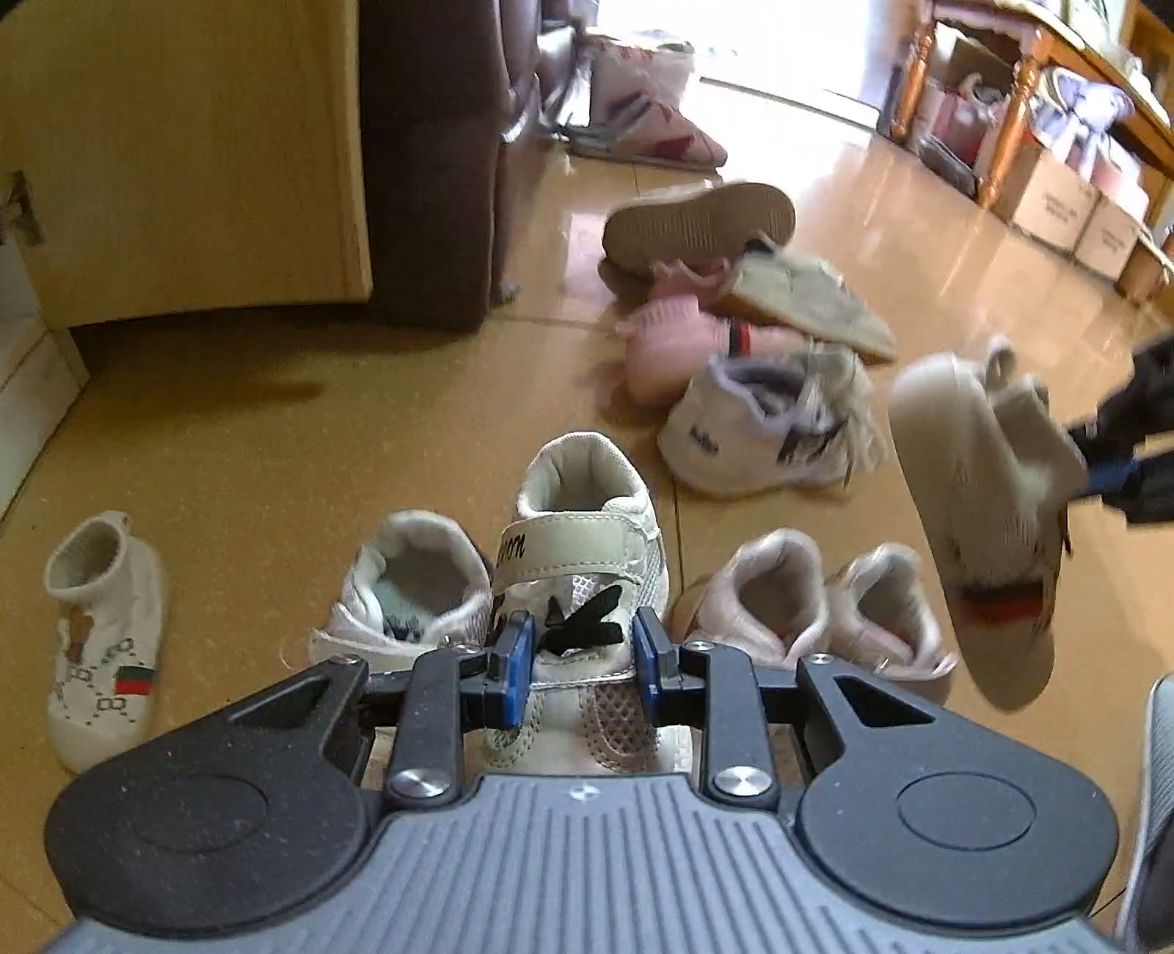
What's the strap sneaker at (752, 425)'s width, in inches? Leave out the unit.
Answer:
3.1
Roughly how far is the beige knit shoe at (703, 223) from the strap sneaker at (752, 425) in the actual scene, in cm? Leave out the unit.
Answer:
20.9
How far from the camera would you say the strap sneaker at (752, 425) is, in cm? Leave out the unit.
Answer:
28.9
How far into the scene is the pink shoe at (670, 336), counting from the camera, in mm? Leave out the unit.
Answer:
333
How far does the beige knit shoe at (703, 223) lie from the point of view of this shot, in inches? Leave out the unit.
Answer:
15.6
